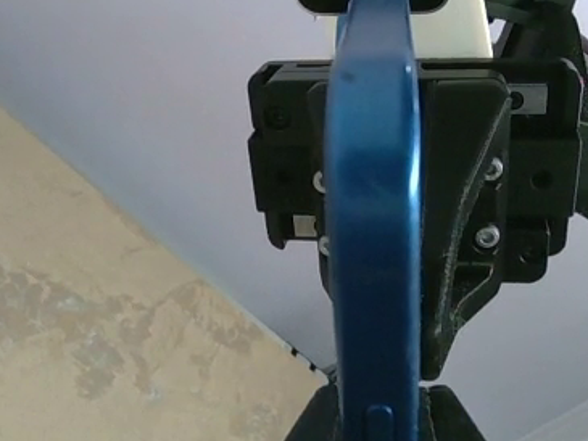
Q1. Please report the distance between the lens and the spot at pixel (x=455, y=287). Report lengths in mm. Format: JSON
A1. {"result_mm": 166}

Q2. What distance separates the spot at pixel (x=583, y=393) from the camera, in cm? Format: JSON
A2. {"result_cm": 77.8}

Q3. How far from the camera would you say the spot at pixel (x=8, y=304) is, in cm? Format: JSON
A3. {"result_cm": 51.1}

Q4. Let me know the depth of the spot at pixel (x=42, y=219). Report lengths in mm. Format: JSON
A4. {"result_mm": 601}

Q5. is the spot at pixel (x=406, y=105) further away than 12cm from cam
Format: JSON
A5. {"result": false}

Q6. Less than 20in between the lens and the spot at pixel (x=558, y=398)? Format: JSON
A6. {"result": false}

